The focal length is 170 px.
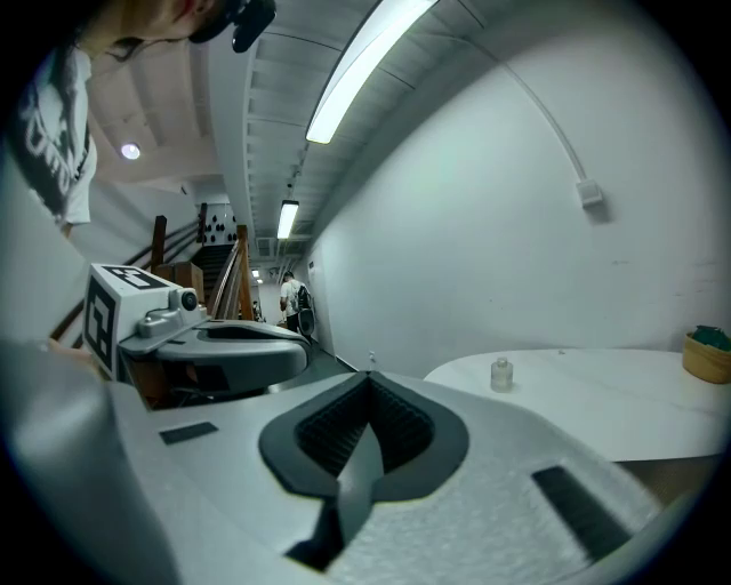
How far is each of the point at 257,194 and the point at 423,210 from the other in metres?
2.286

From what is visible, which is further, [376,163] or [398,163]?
[376,163]

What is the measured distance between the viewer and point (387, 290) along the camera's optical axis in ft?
4.862

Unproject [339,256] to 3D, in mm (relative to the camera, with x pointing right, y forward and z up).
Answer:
(-369, 2294, 419)

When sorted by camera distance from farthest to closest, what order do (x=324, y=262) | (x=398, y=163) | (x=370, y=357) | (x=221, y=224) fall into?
(x=221, y=224), (x=324, y=262), (x=370, y=357), (x=398, y=163)

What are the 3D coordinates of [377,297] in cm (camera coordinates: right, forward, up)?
(9.9, 162.4, -9.7)

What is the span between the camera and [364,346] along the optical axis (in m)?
1.914

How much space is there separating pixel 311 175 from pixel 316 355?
3.090 meters

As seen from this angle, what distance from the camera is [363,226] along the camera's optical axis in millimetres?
1718

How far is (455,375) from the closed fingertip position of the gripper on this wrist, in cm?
64.4

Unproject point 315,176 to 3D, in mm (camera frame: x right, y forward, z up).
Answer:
(-664, 1965, 1439)

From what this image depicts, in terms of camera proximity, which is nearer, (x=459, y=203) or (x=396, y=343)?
(x=459, y=203)

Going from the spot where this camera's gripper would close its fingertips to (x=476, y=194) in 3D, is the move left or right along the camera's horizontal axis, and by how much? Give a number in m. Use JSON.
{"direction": "right", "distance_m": 0.577}

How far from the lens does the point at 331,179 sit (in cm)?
211.0

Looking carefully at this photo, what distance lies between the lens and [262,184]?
184.7 centimetres

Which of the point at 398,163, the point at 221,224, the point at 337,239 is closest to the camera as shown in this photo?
the point at 398,163

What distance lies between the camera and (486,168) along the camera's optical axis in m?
0.667

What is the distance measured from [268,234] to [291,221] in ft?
3.829

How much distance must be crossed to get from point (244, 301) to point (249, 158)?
6.079 feet

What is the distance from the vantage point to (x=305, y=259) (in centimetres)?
398.4

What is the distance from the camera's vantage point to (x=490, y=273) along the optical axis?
0.748 m

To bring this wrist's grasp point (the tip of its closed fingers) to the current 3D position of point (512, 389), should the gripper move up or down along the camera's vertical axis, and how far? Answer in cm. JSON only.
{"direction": "down", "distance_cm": 26.2}

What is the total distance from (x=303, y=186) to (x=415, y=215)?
1.809 metres

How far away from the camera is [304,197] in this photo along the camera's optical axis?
7.831ft

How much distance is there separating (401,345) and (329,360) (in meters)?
1.980

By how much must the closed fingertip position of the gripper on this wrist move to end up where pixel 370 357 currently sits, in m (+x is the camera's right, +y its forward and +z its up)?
(0.047, 1.720, -0.718)

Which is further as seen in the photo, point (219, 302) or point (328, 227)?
point (328, 227)
